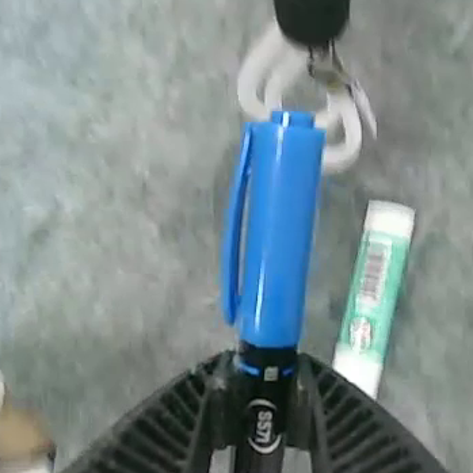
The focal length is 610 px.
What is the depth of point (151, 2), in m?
0.267
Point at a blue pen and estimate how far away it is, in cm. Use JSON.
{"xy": [277, 178], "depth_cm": 10.8}
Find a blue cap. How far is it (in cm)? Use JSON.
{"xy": [281, 151], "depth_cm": 10.7}
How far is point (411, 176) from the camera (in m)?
0.262
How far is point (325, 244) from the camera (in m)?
0.262
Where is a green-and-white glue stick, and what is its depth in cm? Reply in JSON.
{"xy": [389, 225], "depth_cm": 24.7}
